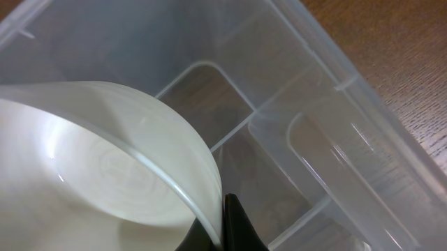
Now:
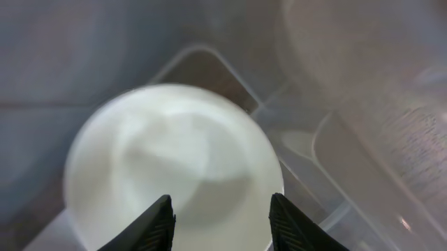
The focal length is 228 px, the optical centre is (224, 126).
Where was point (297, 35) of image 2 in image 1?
[285, 54]
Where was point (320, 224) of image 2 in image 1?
[304, 214]
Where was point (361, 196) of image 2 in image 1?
[339, 191]
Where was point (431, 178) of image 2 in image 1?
[398, 175]
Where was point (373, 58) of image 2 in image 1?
[347, 74]
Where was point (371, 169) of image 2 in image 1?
[347, 167]
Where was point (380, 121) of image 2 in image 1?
[355, 126]
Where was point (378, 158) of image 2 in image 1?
[353, 158]
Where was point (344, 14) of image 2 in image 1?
[324, 38]
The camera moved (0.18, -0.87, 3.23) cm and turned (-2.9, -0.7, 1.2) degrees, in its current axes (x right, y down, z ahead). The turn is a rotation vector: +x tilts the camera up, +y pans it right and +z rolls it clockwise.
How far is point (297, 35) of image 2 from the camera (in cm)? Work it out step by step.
Match in image 1: (285, 54)
Lens distortion: small
Corrected for the turn = (285, 54) rotated by (2.9, 0.7, -1.2) degrees = (287, 39)
Shift in x = 287 - 297 = -10 px
Pixels from centre = 287 - 224 = 63 px
Depth = (focal length * move right - pixels from centre * move ahead) / shift = (228 * 0.18 - 63 * 3.23) / (-10) = (41.04 - 203.49) / (-10) = -162.45 / (-10) = 16.2 cm
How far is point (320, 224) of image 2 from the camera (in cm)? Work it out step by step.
Match in image 1: (304, 214)
Lens distortion: small
Corrected for the turn = (304, 214) rotated by (2.9, 0.7, -1.2) degrees = (307, 200)
Shift in y = 200 - 224 = -24 px
Pixels from centre = 200 - 126 = 74 px
Depth = (focal length * move down - pixels from centre * move ahead) / shift = (228 * (-0.87) - 74 * 3.23) / (-24) = (-198.36 - 239.02) / (-24) = -437.38 / (-24) = 18.2 cm
